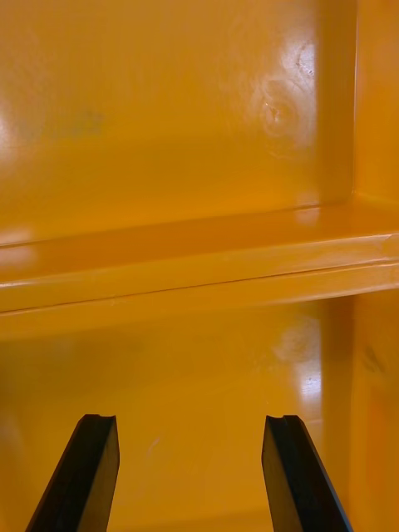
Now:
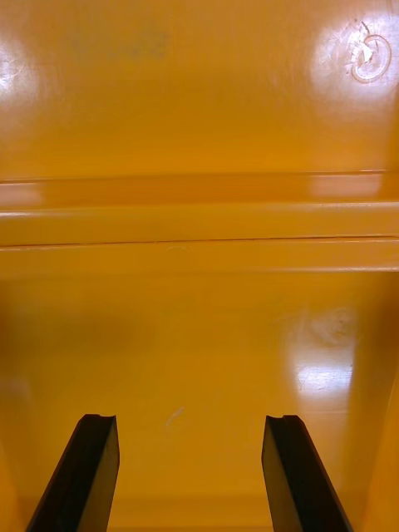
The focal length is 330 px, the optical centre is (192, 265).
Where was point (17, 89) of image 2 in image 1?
out of view
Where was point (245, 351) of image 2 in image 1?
[220, 374]
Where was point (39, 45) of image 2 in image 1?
out of view
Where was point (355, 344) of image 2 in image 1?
[319, 356]
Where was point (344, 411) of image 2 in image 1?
[320, 418]
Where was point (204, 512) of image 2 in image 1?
out of view
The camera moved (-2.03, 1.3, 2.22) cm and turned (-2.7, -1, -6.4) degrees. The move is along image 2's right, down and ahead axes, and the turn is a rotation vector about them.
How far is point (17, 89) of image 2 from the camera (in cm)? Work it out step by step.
In image 1: out of view, so can't triangulate
Estimated depth ≈ 17.2 cm
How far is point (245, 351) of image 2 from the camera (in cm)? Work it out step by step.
In image 1: (220, 374)
Lens distortion: small
With the camera's turn undone = (220, 374) rotated by (2.7, 1, 6.4) degrees = (214, 360)
Disparity in x = 214 − 245 = -31 px
Pixels from centre = 214 − 192 = 22 px
Depth = (focal length × move right − pixels from centre × move ahead) ÷ disparity = (330 × (-2.03) − 22 × 2.22) ÷ (-31) = (-669.9 − 48.84) ÷ (-31) = -718.74 ÷ (-31) = 23.2 cm
